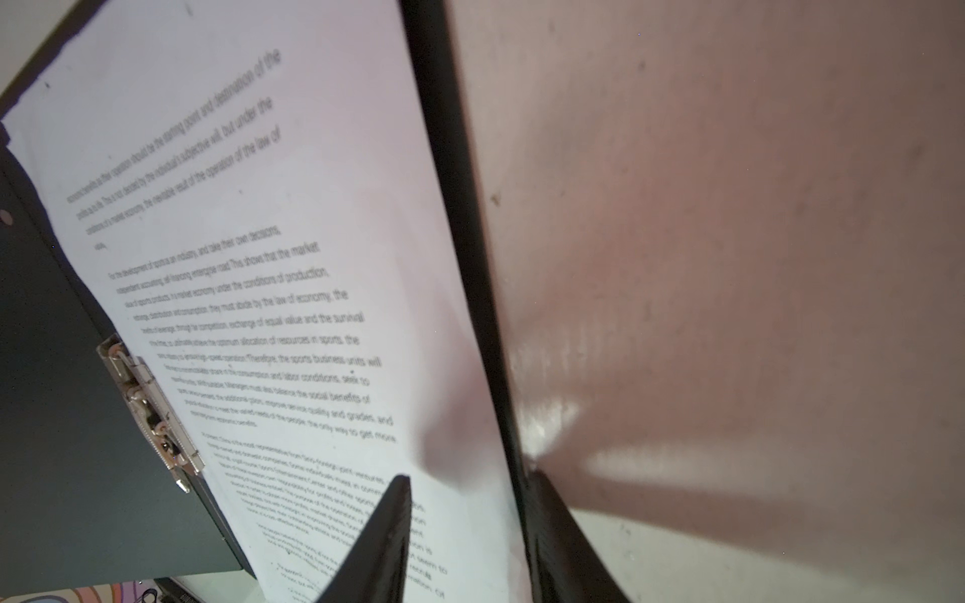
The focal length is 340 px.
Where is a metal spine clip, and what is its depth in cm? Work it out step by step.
Location: (149, 407)
Edges: (108, 338), (189, 474)
Apparent size = sqrt((189 - 108)^2 + (474 - 338)^2) = 158 px
Real size ≈ 9.5 cm
Distance from the camera = focal length * real size / apparent size = 340 * 9.5 / 158 = 20.4 cm
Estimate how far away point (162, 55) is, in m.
0.087
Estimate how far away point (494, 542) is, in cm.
11.2
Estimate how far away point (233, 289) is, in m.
0.113
